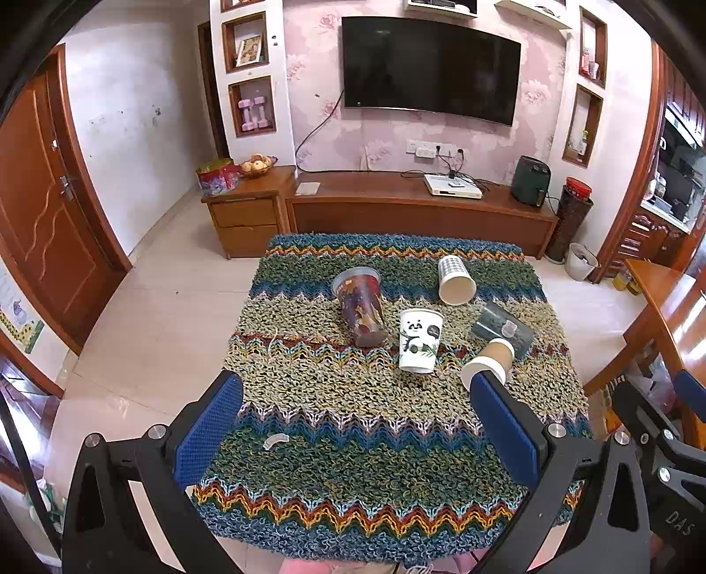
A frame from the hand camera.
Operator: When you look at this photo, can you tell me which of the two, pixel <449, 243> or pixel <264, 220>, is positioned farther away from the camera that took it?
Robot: pixel <264, 220>
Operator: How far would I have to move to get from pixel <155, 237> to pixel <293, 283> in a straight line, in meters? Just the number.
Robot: 2.59
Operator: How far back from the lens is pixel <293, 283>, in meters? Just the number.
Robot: 0.56
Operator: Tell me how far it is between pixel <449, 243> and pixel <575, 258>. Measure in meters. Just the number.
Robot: 1.59
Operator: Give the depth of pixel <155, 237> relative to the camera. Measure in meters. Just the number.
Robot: 2.18
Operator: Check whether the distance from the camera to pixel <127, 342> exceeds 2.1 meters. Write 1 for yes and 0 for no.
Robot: 0
